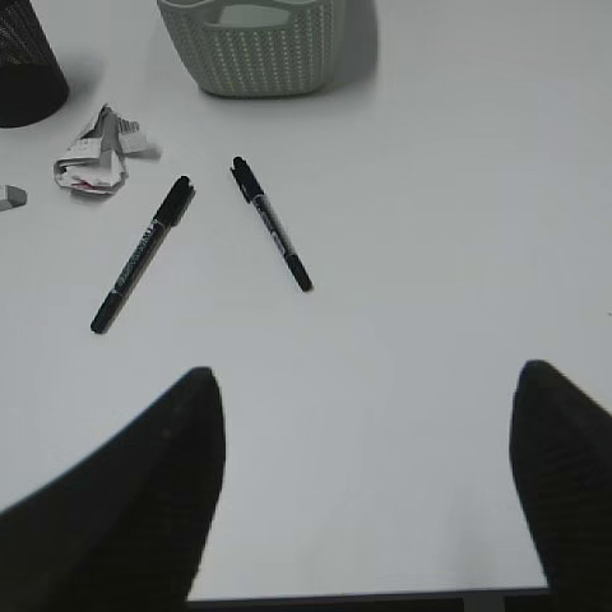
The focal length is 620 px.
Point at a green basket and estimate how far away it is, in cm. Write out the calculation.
Position in the image: (255, 43)
Endpoints: (176, 49), (339, 49)
Span in pixels = 339 - 176 = 163 px
True span: about 12.9 cm
Distance from the camera = focal length * true span / span in pixels = 620 * 12.9 / 163 = 49.1 cm
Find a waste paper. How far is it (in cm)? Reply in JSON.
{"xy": [94, 158], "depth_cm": 46.3}
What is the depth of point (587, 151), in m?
0.489
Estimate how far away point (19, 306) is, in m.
0.408
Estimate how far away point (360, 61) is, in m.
0.564
